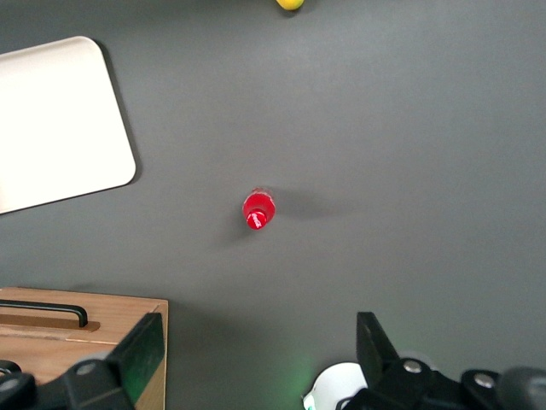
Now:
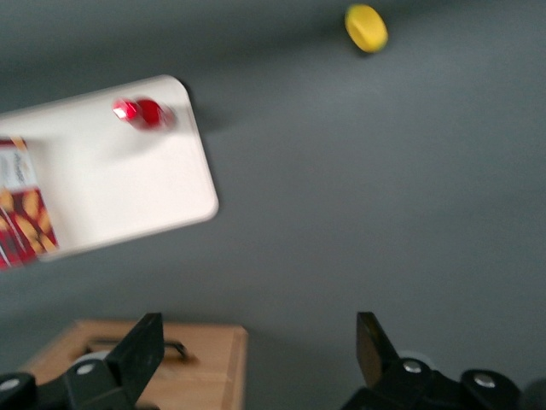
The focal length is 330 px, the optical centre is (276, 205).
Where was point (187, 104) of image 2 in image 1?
[102, 64]
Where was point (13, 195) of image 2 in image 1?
out of view
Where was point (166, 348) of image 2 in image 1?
[71, 312]
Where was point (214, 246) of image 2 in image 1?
[134, 213]
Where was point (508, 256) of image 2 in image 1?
[450, 235]
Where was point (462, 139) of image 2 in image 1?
[397, 105]
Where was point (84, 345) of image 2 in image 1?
out of view
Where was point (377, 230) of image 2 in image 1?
[305, 201]
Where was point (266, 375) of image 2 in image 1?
[191, 351]
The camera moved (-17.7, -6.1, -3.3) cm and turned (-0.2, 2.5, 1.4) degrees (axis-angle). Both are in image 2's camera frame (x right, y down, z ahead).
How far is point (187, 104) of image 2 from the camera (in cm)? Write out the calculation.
In image 1: (102, 64)
Lens distortion: small
Without the rotation = (102, 64) rotated by (0.2, -2.5, -1.4) degrees = (79, 64)
Parallax in x = 79 - 187 = -108 px
Pixels from centre = 79 - 276 = -197 px
Depth = (focal length × move right - pixels from centre × move ahead) / parallax = (330 × (-17.7) - (-197) × (-3.3)) / (-108) = (-5841 - 650.1) / (-108) = -6491.1 / (-108) = 60.1 cm
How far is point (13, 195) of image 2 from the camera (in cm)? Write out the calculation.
In image 1: out of view, so can't triangulate
Estimated depth ≈ 55.8 cm
